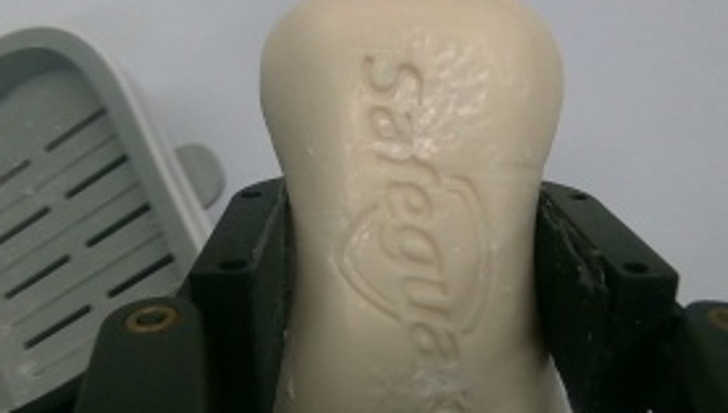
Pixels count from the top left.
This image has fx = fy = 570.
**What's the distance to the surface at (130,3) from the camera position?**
The distance between the lens and the surface at (130,3) is 0.219 m.

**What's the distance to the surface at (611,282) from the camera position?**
The distance between the lens and the surface at (611,282) is 0.074 m.

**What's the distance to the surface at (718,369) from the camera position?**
The distance between the lens and the surface at (718,369) is 0.062 m.

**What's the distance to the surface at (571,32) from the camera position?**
The distance between the lens and the surface at (571,32) is 0.219 m.

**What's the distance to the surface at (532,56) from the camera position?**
The distance between the lens and the surface at (532,56) is 0.089 m.

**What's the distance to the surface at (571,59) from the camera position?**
The distance between the lens and the surface at (571,59) is 0.217 m.

